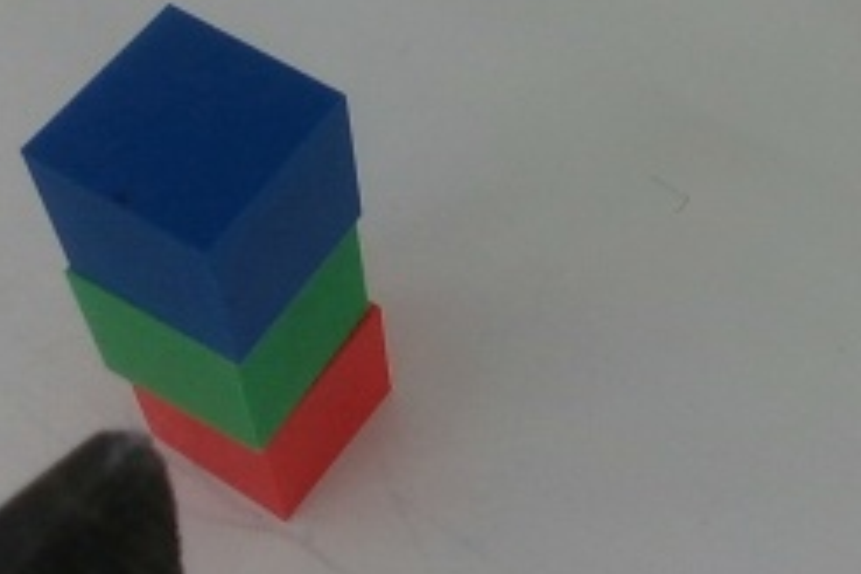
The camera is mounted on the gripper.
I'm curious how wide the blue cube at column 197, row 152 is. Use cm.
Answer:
6.9 cm.
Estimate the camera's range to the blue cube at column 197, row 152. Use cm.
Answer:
35.0 cm.
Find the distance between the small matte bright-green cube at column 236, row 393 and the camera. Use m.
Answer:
0.388 m.
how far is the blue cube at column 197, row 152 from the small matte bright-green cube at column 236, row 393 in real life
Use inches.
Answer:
2.8 in.
